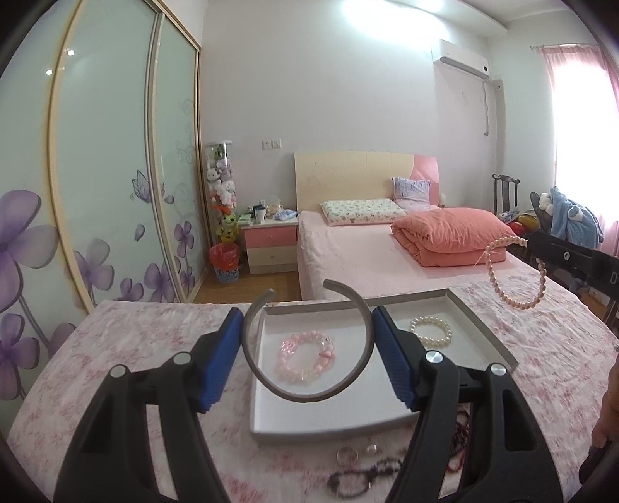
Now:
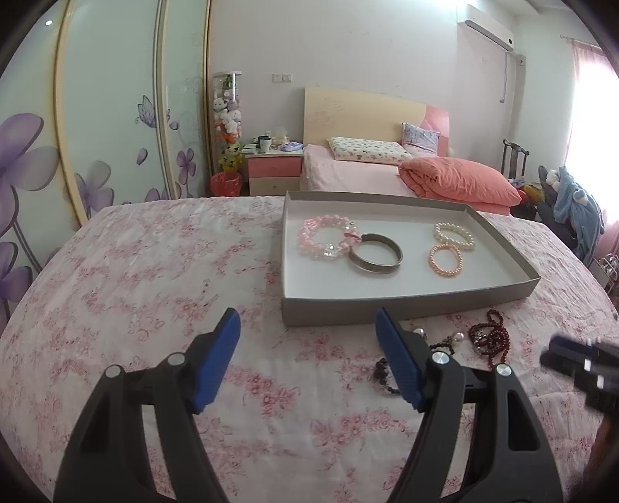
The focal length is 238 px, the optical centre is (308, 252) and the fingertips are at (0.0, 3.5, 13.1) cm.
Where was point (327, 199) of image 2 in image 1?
[305, 311]
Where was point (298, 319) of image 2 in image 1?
[266, 442]
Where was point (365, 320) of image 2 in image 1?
[327, 440]
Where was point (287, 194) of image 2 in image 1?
[263, 309]
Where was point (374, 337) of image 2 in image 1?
[332, 452]
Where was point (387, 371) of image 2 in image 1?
[339, 481]
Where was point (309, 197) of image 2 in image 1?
[286, 311]
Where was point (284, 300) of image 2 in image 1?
[254, 433]
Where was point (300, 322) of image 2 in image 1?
[269, 443]
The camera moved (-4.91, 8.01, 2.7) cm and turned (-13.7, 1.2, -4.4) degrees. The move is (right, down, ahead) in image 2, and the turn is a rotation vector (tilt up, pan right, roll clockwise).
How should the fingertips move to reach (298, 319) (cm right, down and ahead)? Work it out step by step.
In image 1: (266, 442)
Lens distortion: too large to triangulate
Depth by eye: about 18.5 cm
Right of the camera: about -0.8 cm
Down from the camera: about 5.4 cm
Offset = (right, down, depth) - fingertips = (-0.8, 5.4, 18.5) - (0.0, 3.5, 13.1) = (-0.8, 1.9, 5.4) cm
Between the fingers? no
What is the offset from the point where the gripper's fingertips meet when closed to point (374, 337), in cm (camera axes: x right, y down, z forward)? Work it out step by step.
In image 1: (332, 452)
Lens distortion: noticeable, but triangulation still works here
With the camera's turn undone = (332, 452) rotated by (13.7, -1.2, 4.4) degrees = (313, 371)
Shift in x = 313 - 374 = -61 px
Pixels from centre = 313 - 308 = 5 px
Depth = (focal length * move right - pixels from centre * move ahead) / shift = (238 * (-4.91) - 5 * 2.7) / (-61) = (-1168.58 - 13.5) / (-61) = -1182.08 / (-61) = 19.4 cm
Right of the camera: about 5.8 cm
Down from the camera: about 7.4 cm
Offset = (right, down, depth) - fingertips = (5.8, 7.4, 19.4) - (0.0, 3.5, 13.1) = (5.8, 3.9, 6.3) cm
Between the fingers? no
